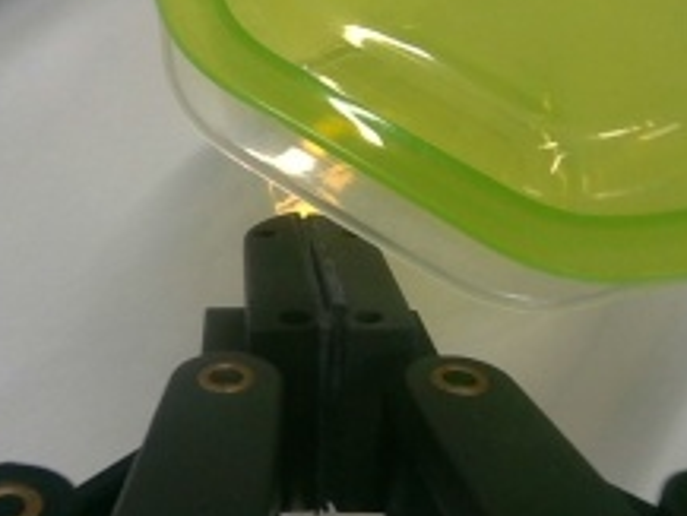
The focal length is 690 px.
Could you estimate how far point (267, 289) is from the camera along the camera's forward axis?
3.80 inches

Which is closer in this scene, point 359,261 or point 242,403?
point 242,403

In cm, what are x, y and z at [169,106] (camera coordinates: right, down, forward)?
(-3.9, -3.4, 15.0)

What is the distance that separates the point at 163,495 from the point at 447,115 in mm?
106

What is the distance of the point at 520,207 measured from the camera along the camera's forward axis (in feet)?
0.424

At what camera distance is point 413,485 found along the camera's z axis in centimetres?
7.9

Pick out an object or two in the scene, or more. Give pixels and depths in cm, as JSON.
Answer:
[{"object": "container", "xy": [533, 68], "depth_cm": 15.6}]

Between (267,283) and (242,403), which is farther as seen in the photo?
(267,283)

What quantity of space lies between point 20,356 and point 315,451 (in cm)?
6.5

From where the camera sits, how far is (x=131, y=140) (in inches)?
5.68

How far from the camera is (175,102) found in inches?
5.94

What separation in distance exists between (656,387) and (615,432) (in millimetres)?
14

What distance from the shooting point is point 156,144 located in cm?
14.5

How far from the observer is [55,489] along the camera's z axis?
0.198ft

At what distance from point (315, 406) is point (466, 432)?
0.023 meters

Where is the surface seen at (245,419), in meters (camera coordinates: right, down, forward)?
(-0.011, 0.017, 0.072)

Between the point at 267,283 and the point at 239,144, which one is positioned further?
the point at 239,144

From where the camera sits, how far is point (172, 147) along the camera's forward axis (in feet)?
0.478
